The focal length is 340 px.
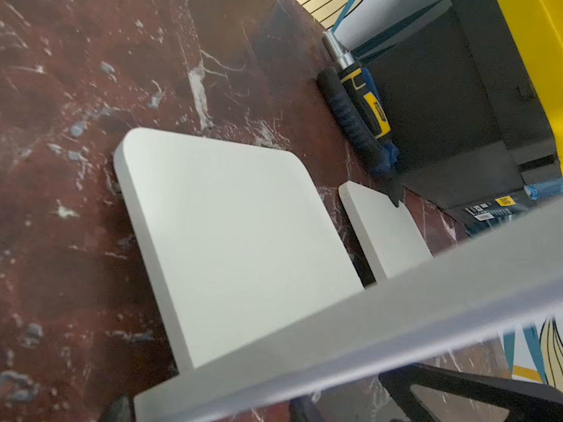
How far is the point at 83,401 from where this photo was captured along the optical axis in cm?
9.6

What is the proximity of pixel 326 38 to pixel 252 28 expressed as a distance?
12.0 cm

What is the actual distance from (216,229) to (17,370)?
8.3cm

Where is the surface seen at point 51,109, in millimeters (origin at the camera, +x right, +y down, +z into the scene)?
(-86, -36, 112)

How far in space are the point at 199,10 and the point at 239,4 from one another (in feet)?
0.17

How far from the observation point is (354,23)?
1.520 ft

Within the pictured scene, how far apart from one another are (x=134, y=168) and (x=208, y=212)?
0.04m

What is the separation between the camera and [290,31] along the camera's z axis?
12.42 inches

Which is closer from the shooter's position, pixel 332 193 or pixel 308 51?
pixel 332 193

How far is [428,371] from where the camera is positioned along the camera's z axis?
0.657ft

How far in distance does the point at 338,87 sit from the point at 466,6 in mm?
157

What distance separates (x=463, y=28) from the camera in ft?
1.23

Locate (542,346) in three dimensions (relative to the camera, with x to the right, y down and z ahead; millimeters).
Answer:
(433, 219, 688)

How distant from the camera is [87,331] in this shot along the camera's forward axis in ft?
0.34

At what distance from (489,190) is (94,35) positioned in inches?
18.89

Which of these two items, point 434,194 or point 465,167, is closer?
point 465,167

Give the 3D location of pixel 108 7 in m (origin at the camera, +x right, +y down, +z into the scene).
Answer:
(-0.083, -0.092, 0.148)

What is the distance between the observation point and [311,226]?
0.674 ft

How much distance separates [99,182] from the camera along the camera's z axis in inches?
4.73

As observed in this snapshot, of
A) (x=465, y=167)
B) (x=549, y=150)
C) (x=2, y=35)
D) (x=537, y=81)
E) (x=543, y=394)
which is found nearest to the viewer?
(x=2, y=35)

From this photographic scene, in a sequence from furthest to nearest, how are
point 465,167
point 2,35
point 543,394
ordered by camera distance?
1. point 465,167
2. point 543,394
3. point 2,35

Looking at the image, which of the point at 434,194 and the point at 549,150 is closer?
the point at 549,150

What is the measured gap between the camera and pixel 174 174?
5.22 inches
